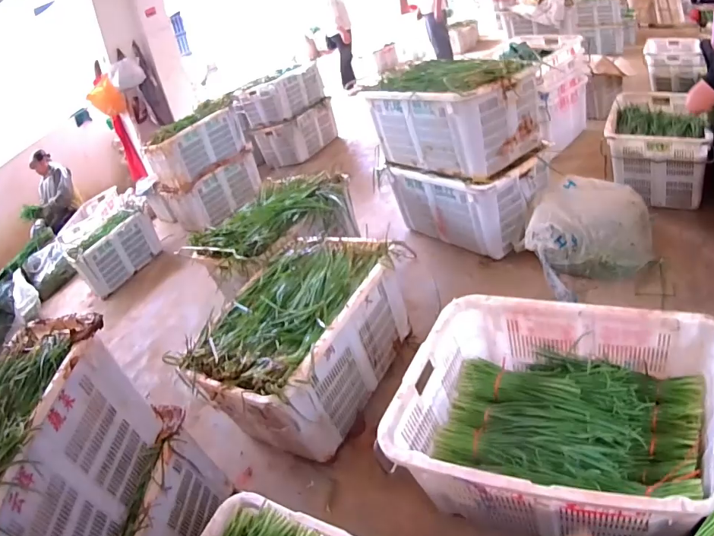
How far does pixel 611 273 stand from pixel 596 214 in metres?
0.228

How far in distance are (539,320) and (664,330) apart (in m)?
0.305

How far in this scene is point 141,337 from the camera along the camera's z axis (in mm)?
2275

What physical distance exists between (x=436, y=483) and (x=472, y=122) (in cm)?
115.5

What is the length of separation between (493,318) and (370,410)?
0.510 metres

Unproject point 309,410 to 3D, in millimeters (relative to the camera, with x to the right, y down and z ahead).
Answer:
(-125, 341, 1096)

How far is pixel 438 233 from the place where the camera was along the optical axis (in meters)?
1.986

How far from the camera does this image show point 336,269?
143.0cm

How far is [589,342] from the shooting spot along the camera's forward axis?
997mm

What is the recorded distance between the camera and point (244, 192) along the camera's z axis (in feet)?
10.952

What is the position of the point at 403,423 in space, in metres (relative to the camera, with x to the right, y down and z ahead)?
(0.089, 0.328, 0.943)

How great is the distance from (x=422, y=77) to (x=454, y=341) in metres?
1.042

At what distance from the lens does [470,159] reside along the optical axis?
5.200 ft

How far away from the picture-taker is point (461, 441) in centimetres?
99.9

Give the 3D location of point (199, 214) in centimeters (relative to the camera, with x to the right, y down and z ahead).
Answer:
(-113.4, -37.3, 317.7)

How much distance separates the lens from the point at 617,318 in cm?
93.2

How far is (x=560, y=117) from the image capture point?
2.263 metres

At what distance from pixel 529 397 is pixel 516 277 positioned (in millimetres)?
738
